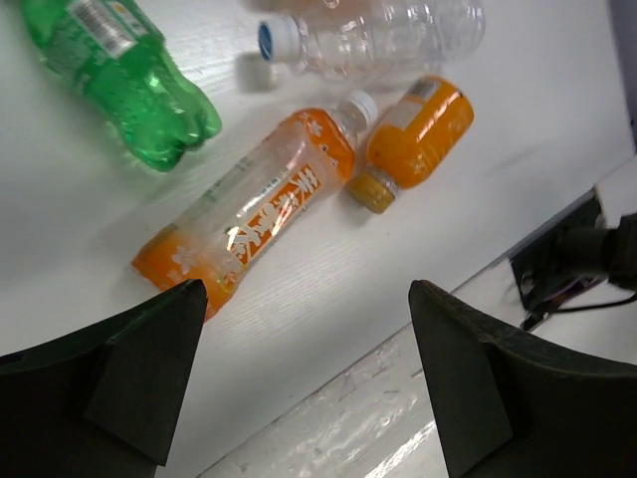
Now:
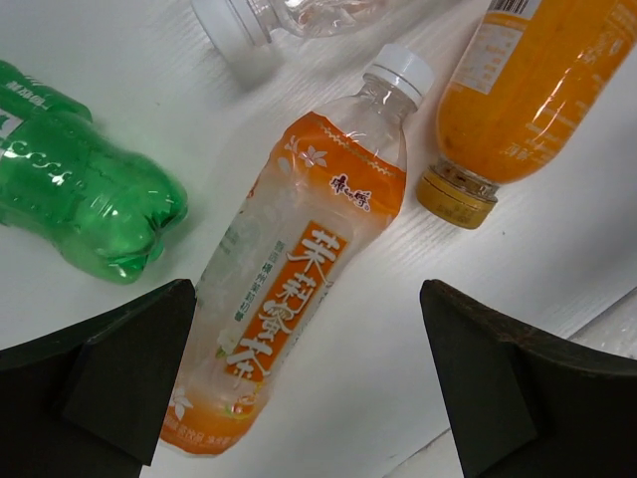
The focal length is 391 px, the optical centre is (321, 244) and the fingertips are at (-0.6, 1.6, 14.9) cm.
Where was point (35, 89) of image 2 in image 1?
[144, 21]
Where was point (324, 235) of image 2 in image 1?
[311, 174]
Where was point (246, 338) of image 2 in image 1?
[248, 225]
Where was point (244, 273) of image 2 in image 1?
[256, 182]
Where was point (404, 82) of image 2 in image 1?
[365, 110]
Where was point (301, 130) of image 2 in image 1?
[310, 111]
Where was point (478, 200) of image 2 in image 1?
[387, 192]
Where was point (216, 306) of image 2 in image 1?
[229, 201]
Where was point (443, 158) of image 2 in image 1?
[370, 165]
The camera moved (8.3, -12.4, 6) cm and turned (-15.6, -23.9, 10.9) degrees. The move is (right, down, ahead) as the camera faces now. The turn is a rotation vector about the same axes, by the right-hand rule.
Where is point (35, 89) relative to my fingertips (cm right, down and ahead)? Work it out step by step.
In image 1: (144, 21)
Lens distortion: small
Corrected for the turn = (144, 21) rotated by (15.6, 23.9, -10.9) degrees = (251, -79)
Disparity in x = 251 − 35 = 216 px
Pixels from centre = 251 − 321 = -70 px
Depth = (focal length × move right − pixels from centre × move ahead) ÷ disparity = (391 × 8.3 − (-70) × 6) ÷ 216 = (3245.3 − (-420)) ÷ 216 = 3665.3 ÷ 216 = 17.0 cm
Right of the camera ≈ -12.6 cm
Down from the camera ≈ -6.9 cm
Offset = (right, down, depth) − fingertips = (-12.6, -6.9, 17.0) − (-0.6, 1.6, 14.9) = (-12.0, -8.5, 2.1) cm
Would the fingertips close on that exact spot? no
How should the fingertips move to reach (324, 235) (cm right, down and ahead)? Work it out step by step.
In image 1: (311, 174)
Lens distortion: small
Corrected for the turn = (311, 174) rotated by (15.6, 23.9, -10.9) degrees = (462, 30)
Disparity in y = 30 − 235 = -205 px
Pixels from centre = 30 − 244 = -214 px
Depth = (focal length × move down − pixels from centre × move ahead) ÷ disparity = (391 × (-12.4) − (-214) × 6) ÷ (-205) = (-4848.4 − (-1284)) ÷ (-205) = -3564.4 ÷ (-205) = 17.4 cm
Right of the camera = (x − centre x) × depth ÷ focal length = (324 − 321) × 17.4 ÷ 391 = 0.1 cm
Down from the camera = (y − centre y) × depth ÷ focal length = (235 − 244) × 17.4 ÷ 391 = -0.4 cm
Offset = (right, down, depth) − fingertips = (0.1, -0.4, 17.4) − (-0.6, 1.6, 14.9) = (0.7, -2.0, 2.5) cm
Would the fingertips close on that exact spot? no
